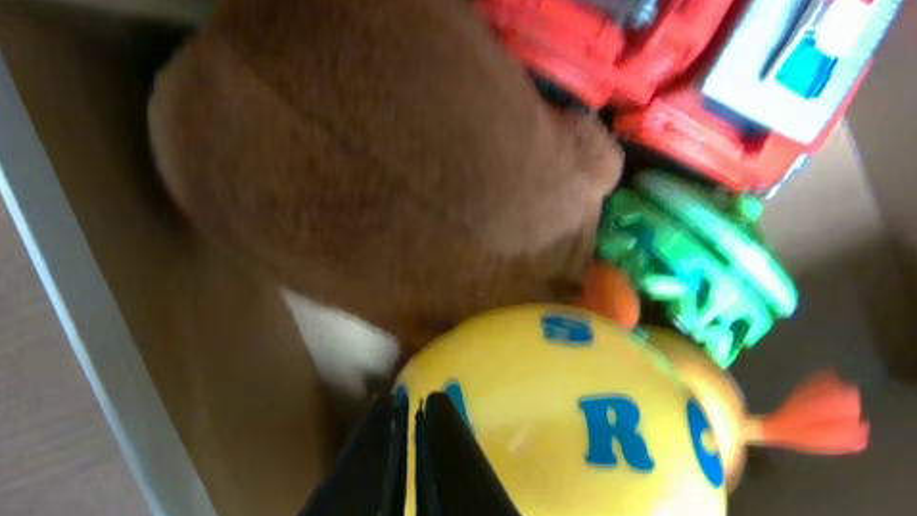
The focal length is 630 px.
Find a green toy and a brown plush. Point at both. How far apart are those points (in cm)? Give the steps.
Green toy: pixel (676, 236), depth ≈ 14.4 cm
Brown plush: pixel (369, 154), depth ≈ 10.9 cm
Gap in the image plane ≈ 7.1 cm
Depth gap = 14.4 - 10.9 = 3.5 cm
Total distance = sqrt(gap in the image plane^2 + depth gap^2) = sqrt(7.1^2 + 3.5^2) = 7.9 cm
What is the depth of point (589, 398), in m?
0.102
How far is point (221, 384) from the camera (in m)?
0.134
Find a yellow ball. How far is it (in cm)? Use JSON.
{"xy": [586, 419], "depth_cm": 10.0}
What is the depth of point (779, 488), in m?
0.181
